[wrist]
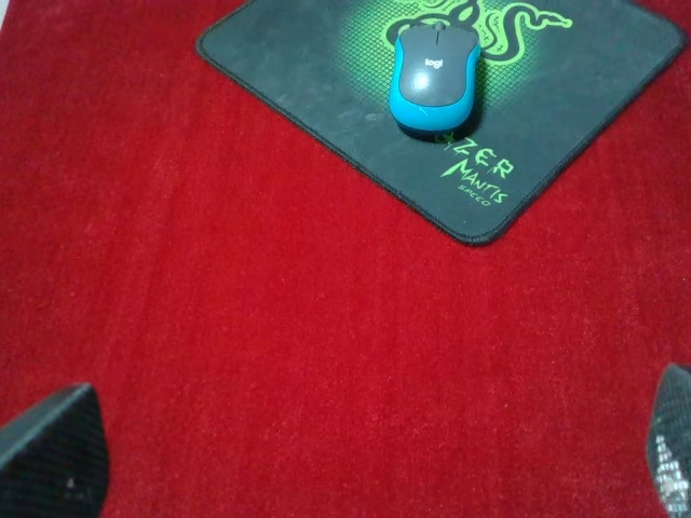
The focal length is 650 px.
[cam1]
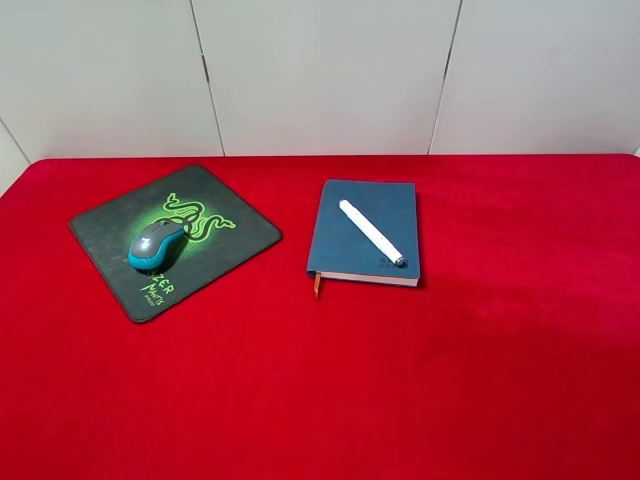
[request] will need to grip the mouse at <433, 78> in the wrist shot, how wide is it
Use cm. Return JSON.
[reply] {"answer_cm": 5.4}
